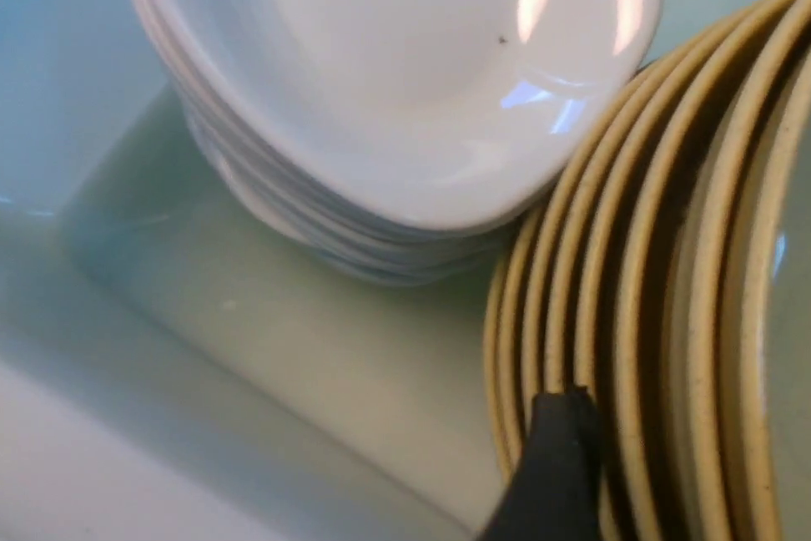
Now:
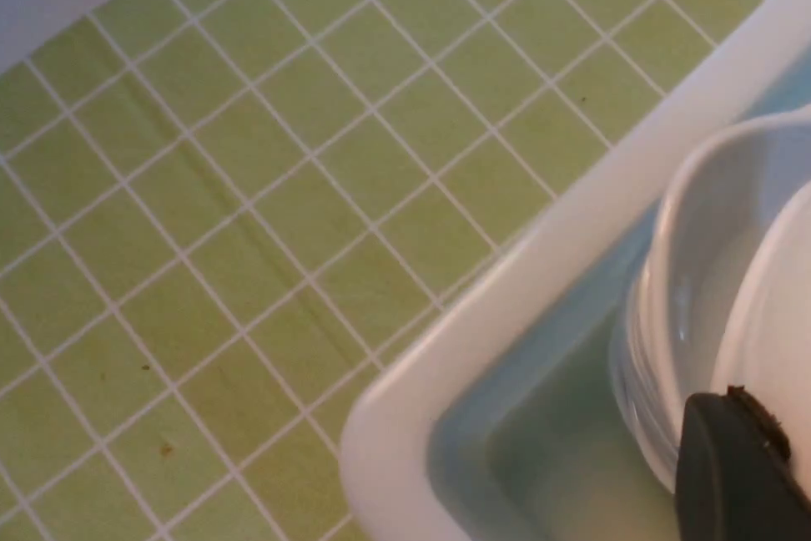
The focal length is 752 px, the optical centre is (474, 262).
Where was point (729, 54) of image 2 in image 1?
out of view
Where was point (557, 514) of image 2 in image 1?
[169, 308]
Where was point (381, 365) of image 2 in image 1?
out of view
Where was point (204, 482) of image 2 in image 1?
out of view
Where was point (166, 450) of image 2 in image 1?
out of view
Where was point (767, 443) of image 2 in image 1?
on the gripper
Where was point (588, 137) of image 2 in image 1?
out of view
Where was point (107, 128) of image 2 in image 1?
out of view
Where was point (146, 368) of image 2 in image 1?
out of view
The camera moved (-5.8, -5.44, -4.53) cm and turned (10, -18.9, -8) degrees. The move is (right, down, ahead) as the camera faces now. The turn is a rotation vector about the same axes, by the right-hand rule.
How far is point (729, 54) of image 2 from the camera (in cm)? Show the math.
Match in image 1: out of view, so can't triangulate
Estimated depth: about 23.2 cm
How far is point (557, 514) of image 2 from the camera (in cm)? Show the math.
Match in image 1: (169, 308)
Lens distortion: small
Corrected for the turn = (169, 308) rotated by (-10, 18.9, 8) degrees = (417, 410)
Disparity in x = 417 - 557 = -140 px
Pixels from centre = 417 - 474 = -57 px
Depth = (focal length * move right - pixels from centre * move ahead) / disparity = (752 * (-5.8) - (-57) * (-4.53)) / (-140) = (-4361.6 - 258.21) / (-140) = -4619.81 / (-140) = 33.0 cm
